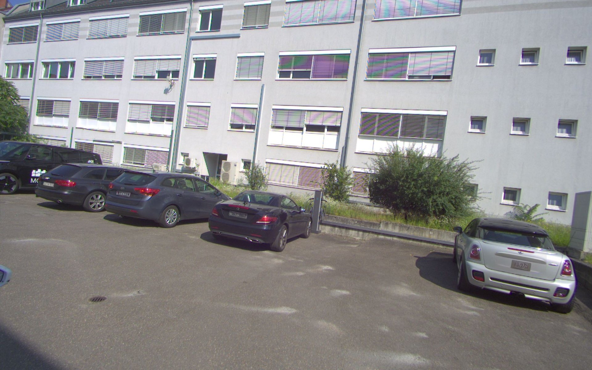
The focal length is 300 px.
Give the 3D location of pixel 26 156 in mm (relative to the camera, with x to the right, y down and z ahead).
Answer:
(-9783, -1266, 10967)

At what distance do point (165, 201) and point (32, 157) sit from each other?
22.8 ft

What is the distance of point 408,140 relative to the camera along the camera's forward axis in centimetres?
1546

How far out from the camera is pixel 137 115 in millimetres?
21774

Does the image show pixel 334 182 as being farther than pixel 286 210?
Yes

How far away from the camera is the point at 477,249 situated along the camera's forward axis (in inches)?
218

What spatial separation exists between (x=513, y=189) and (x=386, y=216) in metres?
7.46

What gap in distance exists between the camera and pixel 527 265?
5112mm

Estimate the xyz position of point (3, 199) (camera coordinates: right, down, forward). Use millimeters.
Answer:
(-9527, 206, 9852)

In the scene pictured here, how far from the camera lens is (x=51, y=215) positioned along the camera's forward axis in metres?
8.28

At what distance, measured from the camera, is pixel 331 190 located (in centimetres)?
1437

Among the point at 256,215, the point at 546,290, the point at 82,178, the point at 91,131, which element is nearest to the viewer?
the point at 546,290

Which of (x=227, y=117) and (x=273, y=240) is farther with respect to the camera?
(x=227, y=117)

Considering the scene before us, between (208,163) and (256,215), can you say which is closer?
(256,215)

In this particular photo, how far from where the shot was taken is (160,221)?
8.01 meters

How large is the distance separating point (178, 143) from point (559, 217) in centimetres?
2082

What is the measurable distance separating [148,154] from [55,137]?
10.0m

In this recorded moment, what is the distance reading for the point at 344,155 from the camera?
16348 mm

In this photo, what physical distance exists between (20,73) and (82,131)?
1012 centimetres

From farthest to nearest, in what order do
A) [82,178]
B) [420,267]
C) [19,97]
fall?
1. [19,97]
2. [82,178]
3. [420,267]

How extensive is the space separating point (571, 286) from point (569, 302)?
0.81 feet

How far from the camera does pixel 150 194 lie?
25.8 ft

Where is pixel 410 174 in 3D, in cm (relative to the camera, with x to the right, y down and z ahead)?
(389, -64, 1047)
